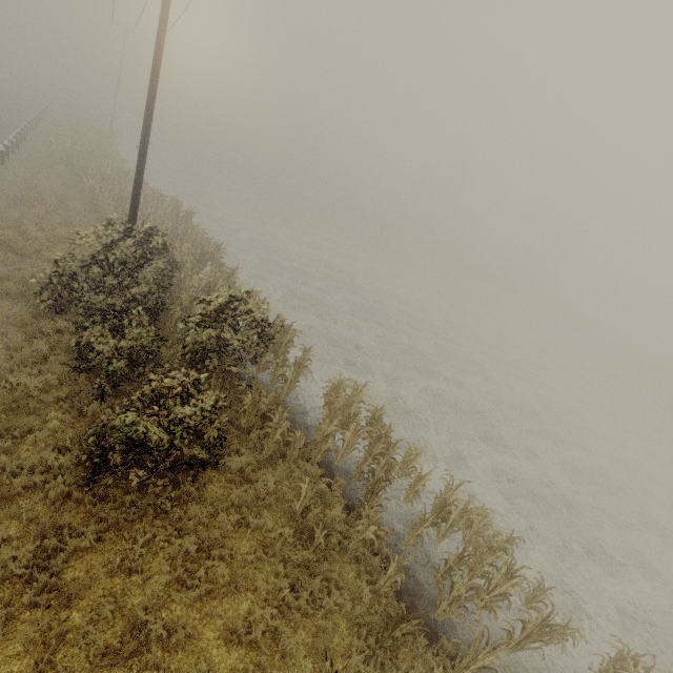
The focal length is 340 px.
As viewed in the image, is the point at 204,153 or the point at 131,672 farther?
the point at 204,153

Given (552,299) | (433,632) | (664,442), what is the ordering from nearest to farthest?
(433,632) → (664,442) → (552,299)

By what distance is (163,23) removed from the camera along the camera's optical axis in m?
9.59

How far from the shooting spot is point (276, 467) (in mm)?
9656

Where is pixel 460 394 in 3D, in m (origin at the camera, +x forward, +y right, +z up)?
(18.48, 6.79, -3.21)

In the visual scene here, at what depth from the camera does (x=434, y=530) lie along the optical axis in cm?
1001

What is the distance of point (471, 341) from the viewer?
91.0 ft

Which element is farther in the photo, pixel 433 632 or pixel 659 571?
pixel 659 571

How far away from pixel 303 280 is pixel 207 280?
9.68 m

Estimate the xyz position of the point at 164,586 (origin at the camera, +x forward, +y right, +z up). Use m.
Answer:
(6.30, -3.22, -4.67)

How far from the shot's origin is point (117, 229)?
11.2m

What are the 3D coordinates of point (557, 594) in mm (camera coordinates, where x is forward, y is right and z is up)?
(9734, 6403, -7468)

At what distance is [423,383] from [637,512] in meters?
10.8

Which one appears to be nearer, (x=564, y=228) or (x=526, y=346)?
(x=526, y=346)

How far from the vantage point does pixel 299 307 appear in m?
20.5

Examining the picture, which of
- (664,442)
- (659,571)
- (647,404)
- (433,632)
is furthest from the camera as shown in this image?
(647,404)

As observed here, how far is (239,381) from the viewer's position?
11.5m

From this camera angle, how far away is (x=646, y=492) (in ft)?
55.6

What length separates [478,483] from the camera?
41.6 feet
